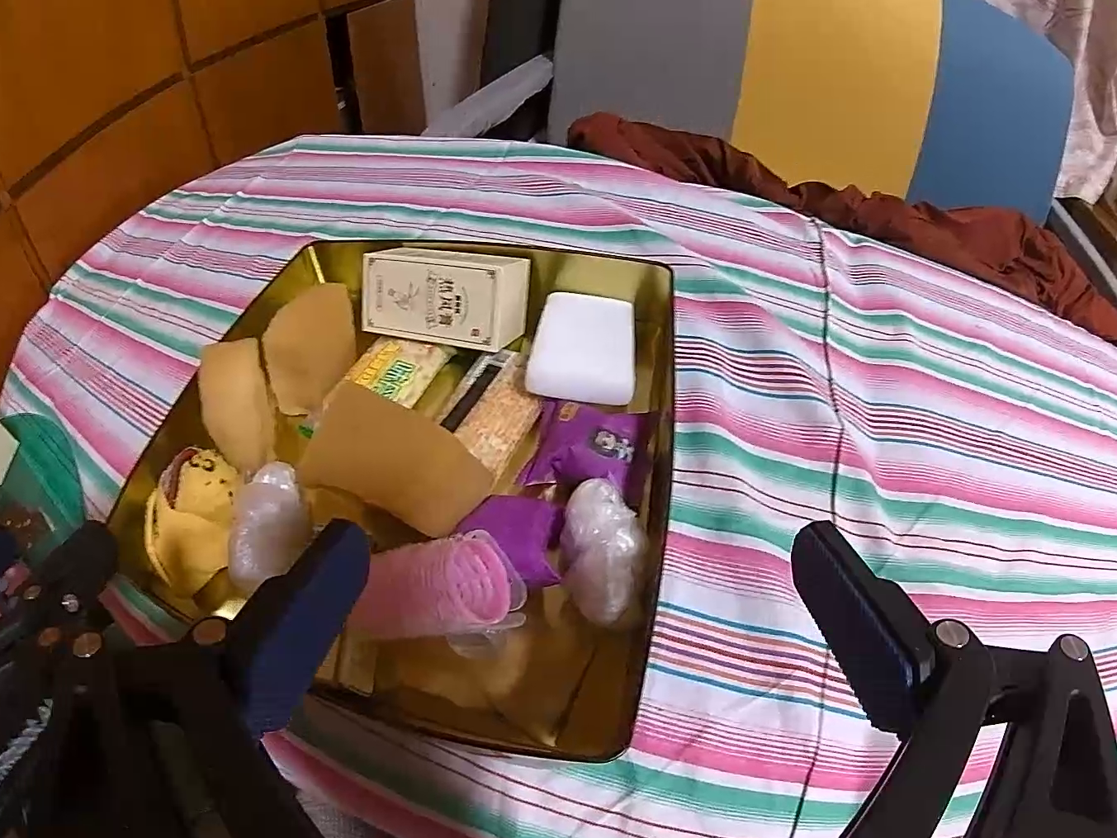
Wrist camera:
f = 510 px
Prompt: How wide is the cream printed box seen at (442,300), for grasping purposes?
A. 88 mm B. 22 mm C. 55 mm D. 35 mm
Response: C. 55 mm

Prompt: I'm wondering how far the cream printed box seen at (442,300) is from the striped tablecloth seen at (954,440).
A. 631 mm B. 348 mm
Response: B. 348 mm

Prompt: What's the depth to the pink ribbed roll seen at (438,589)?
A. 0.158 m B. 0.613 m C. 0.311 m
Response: A. 0.158 m

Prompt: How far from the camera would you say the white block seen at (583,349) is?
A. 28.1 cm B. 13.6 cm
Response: A. 28.1 cm

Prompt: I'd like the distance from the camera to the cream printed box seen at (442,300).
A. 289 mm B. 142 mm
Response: A. 289 mm

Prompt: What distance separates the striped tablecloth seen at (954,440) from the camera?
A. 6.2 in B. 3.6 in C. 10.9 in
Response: C. 10.9 in

